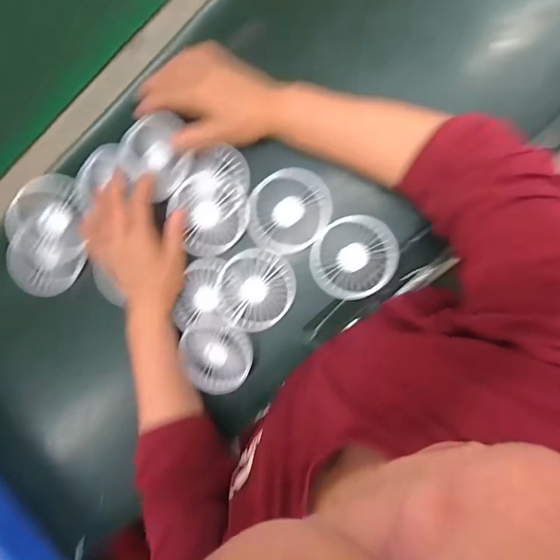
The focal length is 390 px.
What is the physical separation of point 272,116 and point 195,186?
11.7 cm

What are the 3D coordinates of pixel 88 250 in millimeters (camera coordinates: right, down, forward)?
(-238, -36, 482)

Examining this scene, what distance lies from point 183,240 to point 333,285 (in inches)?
7.18

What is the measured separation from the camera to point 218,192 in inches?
17.38

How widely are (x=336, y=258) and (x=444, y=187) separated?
14.1cm

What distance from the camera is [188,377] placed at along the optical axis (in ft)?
1.554

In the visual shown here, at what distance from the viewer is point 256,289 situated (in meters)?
0.451

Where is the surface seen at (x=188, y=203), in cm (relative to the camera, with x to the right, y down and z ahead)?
(-10.7, -8.9, 45.1)

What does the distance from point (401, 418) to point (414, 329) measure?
97mm

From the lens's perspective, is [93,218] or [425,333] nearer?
[425,333]

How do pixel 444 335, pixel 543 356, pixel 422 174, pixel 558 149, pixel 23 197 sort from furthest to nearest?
pixel 23 197
pixel 558 149
pixel 422 174
pixel 444 335
pixel 543 356

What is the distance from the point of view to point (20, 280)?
0.494m

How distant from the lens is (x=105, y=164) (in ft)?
1.509

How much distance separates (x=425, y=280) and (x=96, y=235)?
0.388 m

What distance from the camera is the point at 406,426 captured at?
0.253 meters

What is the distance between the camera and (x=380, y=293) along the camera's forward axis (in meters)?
0.453

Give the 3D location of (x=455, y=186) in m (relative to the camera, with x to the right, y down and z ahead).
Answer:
(0.151, -0.081, 0.334)

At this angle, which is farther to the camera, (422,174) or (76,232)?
(76,232)

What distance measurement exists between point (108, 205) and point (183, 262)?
0.105m

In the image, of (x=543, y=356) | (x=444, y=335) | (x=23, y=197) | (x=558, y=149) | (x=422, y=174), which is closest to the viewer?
(x=543, y=356)

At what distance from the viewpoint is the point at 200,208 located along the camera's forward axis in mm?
444

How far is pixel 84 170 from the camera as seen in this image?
1.500 feet
